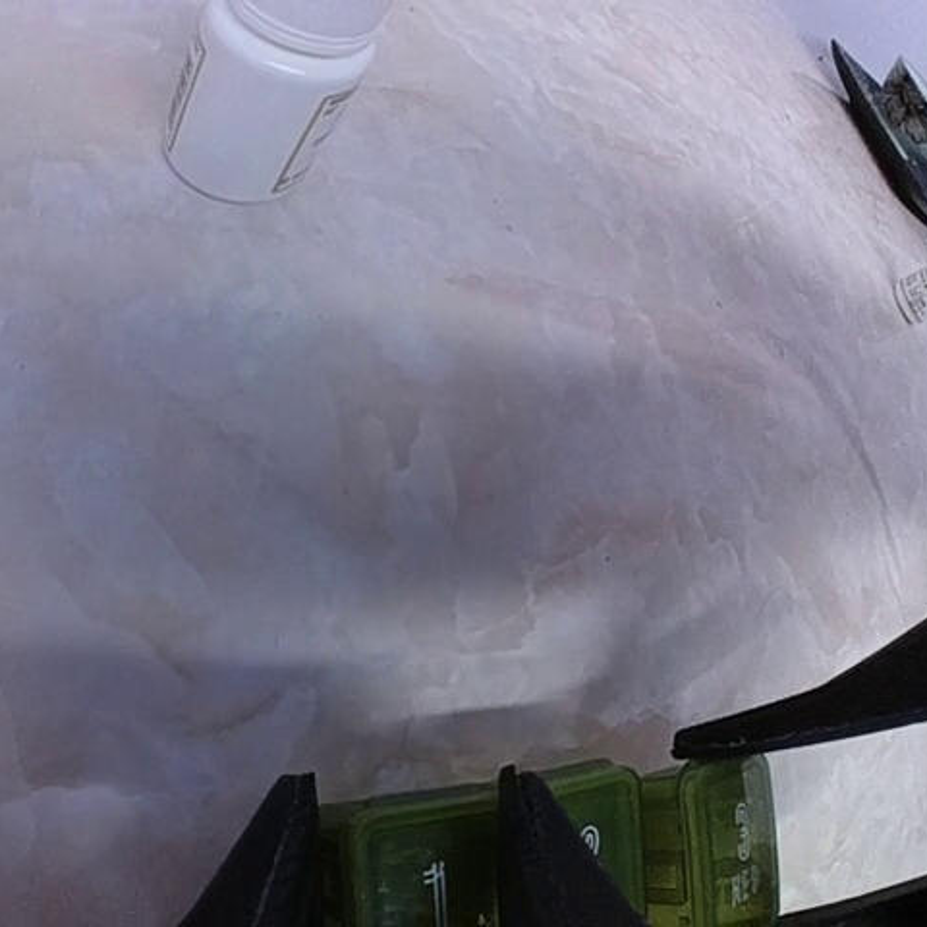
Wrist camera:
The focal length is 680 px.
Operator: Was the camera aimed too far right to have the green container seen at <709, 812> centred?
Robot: no
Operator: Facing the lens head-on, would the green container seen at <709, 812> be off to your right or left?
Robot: left
